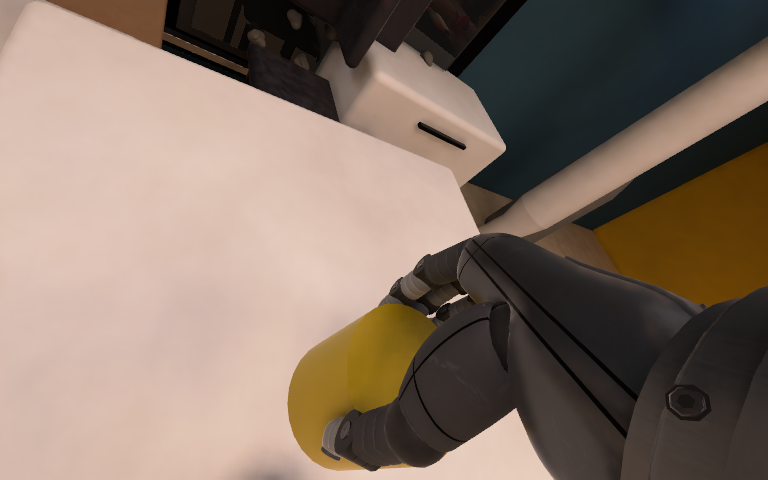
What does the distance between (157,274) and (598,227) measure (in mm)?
6153

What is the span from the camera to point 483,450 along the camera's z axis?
52.1 centimetres

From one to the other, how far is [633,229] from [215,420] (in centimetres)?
604.4

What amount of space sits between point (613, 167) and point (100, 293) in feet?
7.561

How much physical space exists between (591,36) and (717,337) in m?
2.565

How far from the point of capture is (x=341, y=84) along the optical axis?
1189 mm

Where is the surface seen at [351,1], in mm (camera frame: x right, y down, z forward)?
(-104, -763, 989)

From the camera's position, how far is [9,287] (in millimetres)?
283

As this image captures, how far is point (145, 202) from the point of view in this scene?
39.3cm

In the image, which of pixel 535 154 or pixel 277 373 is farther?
pixel 535 154

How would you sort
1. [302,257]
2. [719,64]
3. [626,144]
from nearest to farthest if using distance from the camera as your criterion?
[302,257]
[626,144]
[719,64]

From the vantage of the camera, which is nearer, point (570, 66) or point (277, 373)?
point (277, 373)

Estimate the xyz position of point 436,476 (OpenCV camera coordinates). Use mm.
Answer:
(76, 341, 445)

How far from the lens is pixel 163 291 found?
0.356m

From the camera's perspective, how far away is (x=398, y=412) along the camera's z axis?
0.280ft

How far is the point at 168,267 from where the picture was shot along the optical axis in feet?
1.218

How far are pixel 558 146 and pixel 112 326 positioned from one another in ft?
10.760

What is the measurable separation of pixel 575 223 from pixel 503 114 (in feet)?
10.642

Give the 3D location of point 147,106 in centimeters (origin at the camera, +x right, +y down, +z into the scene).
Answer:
(-35.5, -20.0, 46.4)

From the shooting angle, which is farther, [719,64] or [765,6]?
[719,64]

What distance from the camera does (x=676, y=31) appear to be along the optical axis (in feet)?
6.646

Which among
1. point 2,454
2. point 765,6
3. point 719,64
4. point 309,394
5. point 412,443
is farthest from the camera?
point 719,64

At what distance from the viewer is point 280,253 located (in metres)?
0.475
